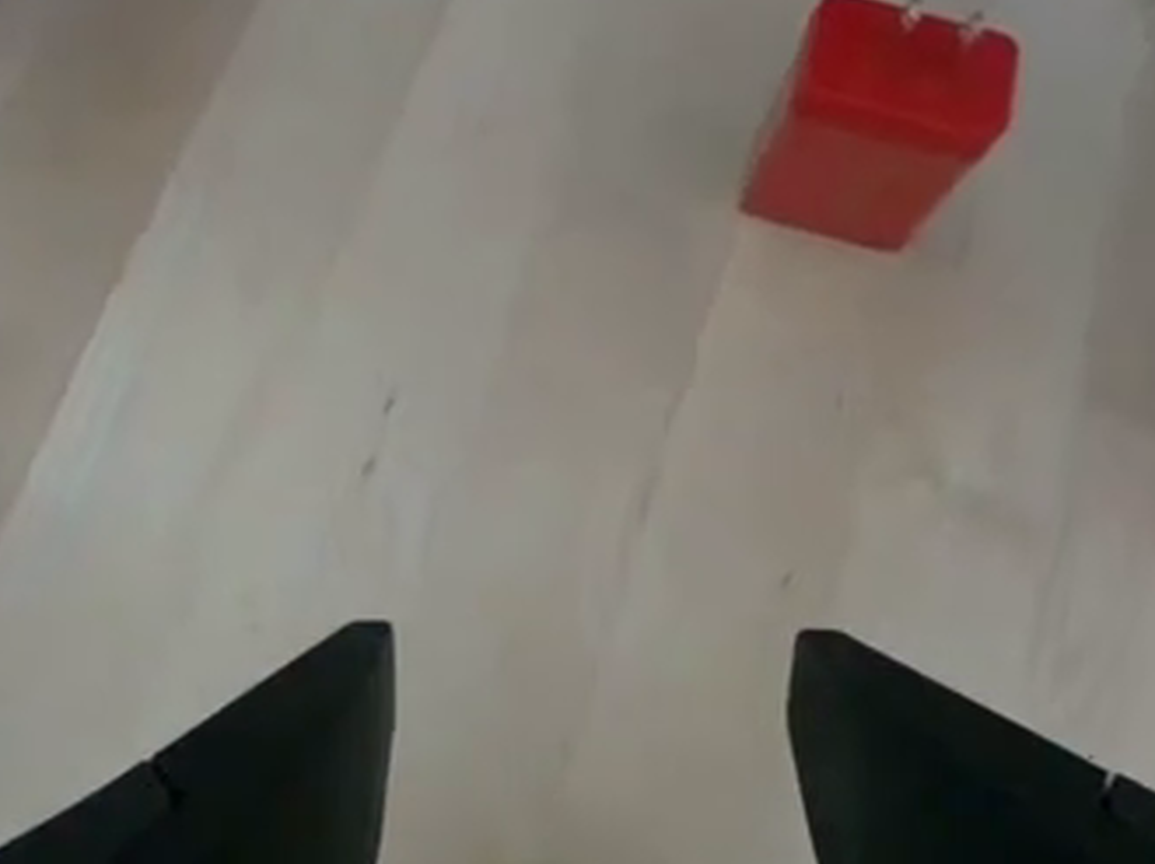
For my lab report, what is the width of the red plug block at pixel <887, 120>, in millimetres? 45 mm
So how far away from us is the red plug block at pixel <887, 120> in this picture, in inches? 9.6 in
